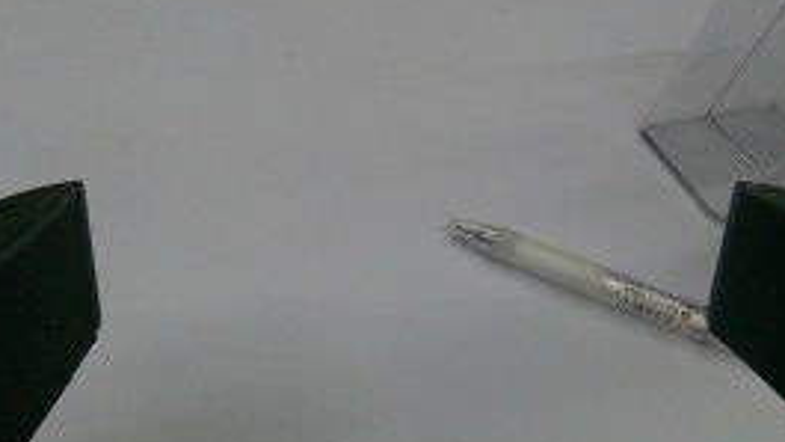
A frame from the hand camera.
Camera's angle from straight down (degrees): 41°
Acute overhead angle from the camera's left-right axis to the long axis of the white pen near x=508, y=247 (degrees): 20°
